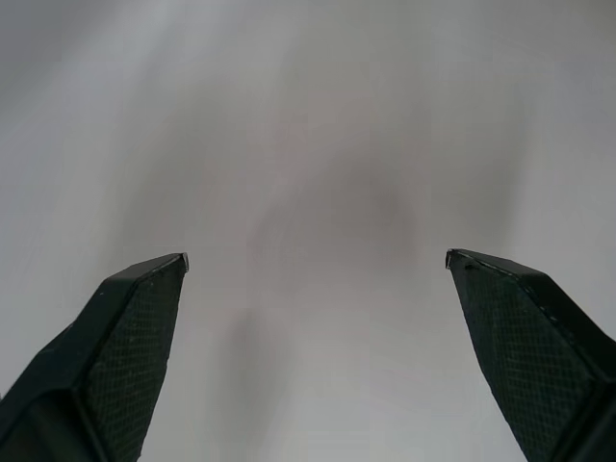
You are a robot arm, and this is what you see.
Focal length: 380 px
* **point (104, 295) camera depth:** 7.0 centimeters
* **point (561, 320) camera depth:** 6.2 centimeters
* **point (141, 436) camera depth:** 7.2 centimeters
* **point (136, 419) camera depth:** 6.9 centimeters
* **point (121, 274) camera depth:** 8.1 centimeters
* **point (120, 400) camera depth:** 6.3 centimeters
